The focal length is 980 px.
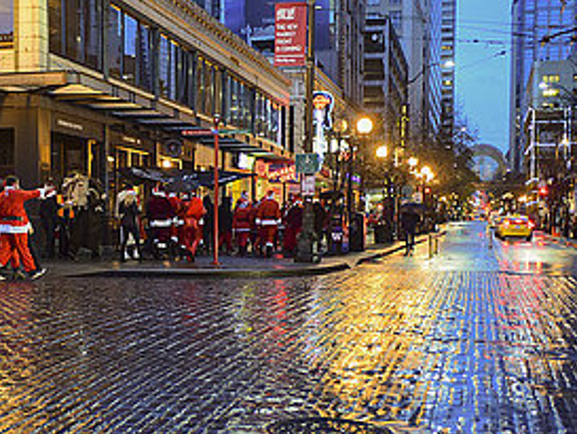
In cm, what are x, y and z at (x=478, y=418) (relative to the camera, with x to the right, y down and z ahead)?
(129, 137, 679)

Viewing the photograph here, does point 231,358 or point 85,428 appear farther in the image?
point 231,358

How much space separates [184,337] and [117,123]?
73.1 feet

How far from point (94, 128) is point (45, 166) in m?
3.99

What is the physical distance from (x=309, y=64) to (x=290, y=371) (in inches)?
758

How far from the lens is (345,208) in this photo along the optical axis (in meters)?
39.8

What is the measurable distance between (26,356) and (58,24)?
20064 millimetres

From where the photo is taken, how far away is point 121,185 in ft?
108

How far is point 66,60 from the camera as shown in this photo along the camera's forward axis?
27.8 meters

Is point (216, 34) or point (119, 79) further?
point (216, 34)

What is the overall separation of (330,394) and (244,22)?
66.5 metres

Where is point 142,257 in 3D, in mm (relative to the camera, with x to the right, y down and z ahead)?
(-3972, 1084, 26574)

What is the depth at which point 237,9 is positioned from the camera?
72687 millimetres

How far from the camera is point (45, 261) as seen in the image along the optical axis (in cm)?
2353

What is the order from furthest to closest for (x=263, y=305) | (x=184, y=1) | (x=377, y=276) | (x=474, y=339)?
(x=184, y=1), (x=377, y=276), (x=263, y=305), (x=474, y=339)

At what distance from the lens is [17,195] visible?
16690 millimetres

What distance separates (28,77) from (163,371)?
17678 millimetres

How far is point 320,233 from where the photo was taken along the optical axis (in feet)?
101

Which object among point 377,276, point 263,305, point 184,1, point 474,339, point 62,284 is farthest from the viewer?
point 184,1

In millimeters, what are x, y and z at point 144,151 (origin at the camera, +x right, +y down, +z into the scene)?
(-5184, -2365, 35395)

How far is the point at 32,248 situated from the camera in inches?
779

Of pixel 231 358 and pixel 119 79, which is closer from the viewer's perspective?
pixel 231 358

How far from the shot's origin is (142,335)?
10.7 m
